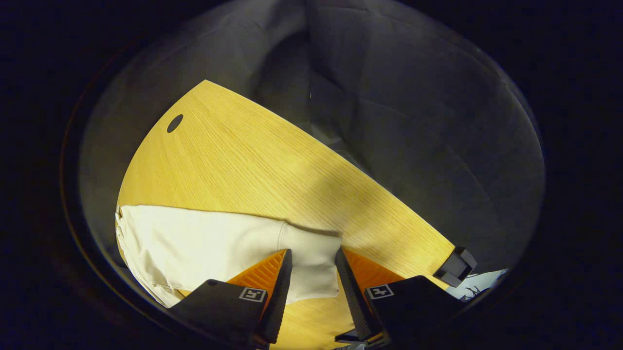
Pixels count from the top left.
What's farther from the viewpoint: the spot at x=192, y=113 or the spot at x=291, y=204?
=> spot at x=192, y=113
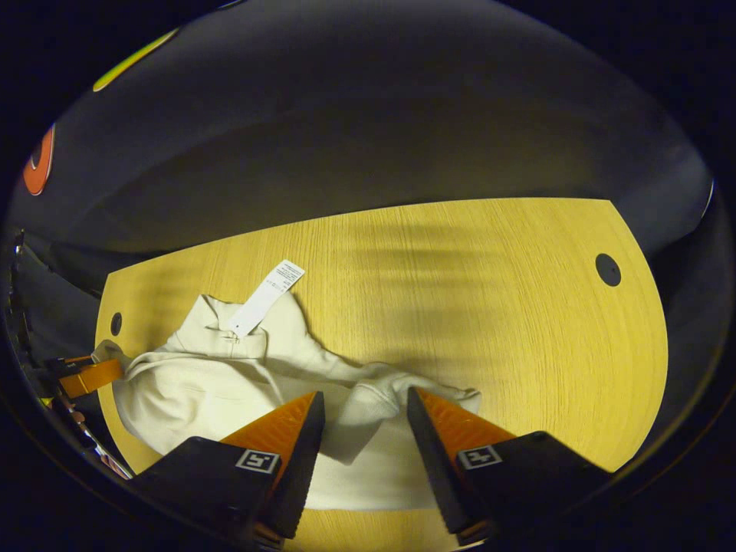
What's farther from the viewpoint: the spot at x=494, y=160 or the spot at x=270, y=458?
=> spot at x=494, y=160
